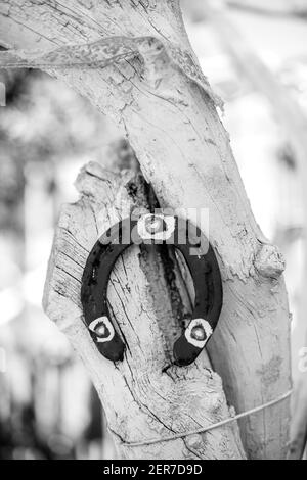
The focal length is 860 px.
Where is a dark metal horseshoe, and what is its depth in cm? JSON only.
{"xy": [195, 267], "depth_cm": 76.9}
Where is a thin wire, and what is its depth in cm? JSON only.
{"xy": [213, 425], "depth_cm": 78.8}
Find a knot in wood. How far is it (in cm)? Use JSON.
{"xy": [269, 261], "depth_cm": 76.2}
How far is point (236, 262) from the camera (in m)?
0.779
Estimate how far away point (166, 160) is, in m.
0.761
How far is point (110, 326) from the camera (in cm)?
77.0
